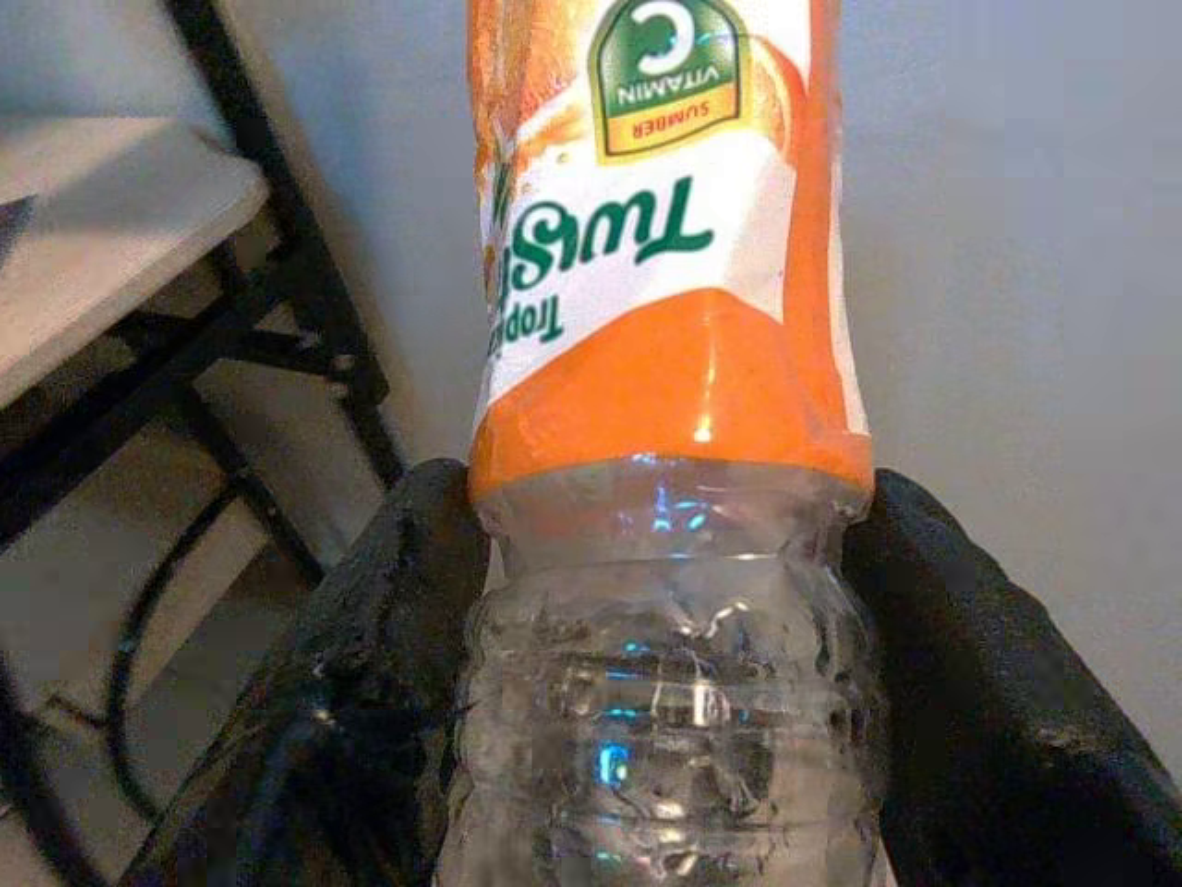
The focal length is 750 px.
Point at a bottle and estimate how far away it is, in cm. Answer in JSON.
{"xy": [671, 725], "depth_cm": 6.5}
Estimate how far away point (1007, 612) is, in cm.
6.7
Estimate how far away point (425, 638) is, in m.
0.073
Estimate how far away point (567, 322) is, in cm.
8.0
